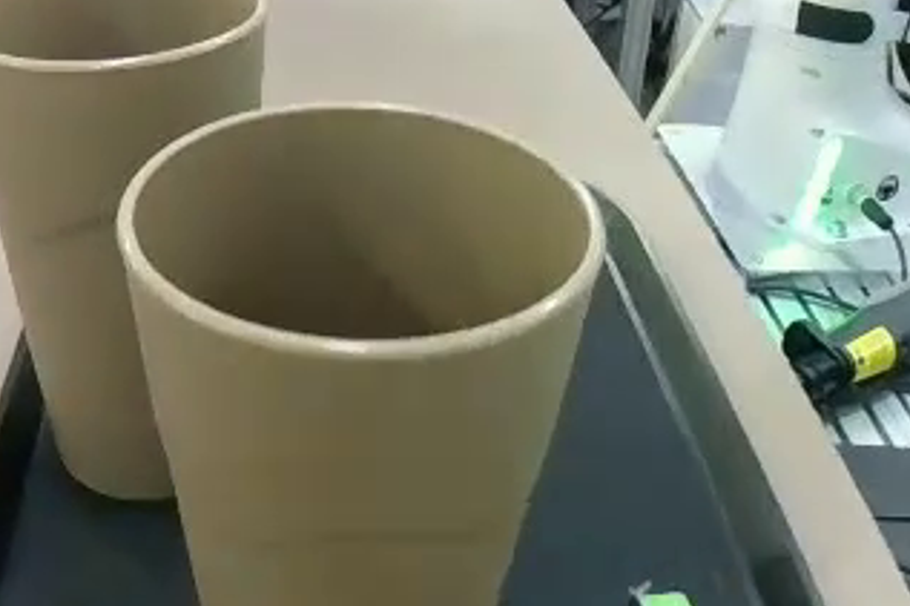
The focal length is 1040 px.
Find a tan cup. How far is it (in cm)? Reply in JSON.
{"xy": [360, 280], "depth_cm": 23.7}
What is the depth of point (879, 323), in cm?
60.5
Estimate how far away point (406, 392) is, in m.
0.15
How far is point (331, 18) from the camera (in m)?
0.72
